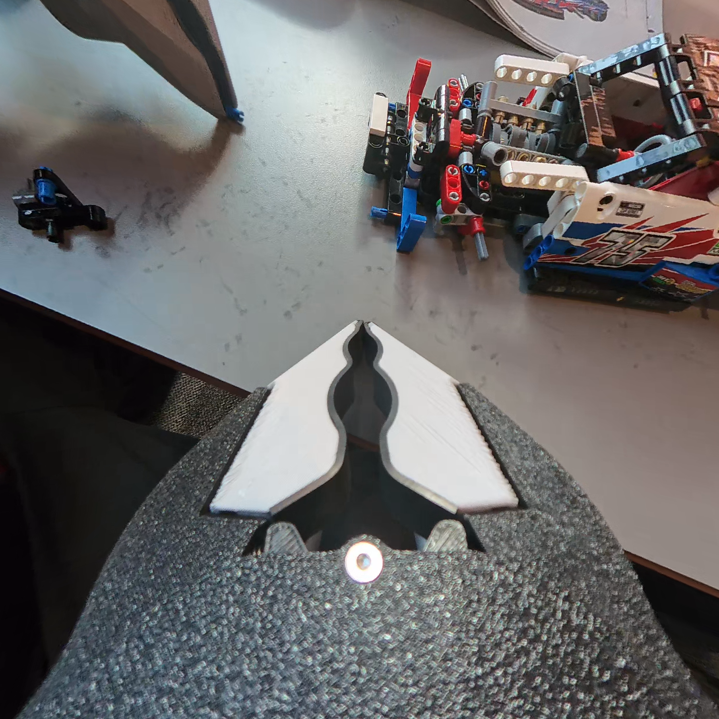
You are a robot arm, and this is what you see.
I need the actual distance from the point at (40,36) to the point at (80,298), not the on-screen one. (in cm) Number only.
16.2
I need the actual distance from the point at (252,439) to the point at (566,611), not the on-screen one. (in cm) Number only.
6.7
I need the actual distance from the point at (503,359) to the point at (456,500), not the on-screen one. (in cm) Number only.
11.5
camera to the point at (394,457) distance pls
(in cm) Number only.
7.4
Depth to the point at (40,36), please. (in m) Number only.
0.177
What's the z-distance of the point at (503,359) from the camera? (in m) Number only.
0.162
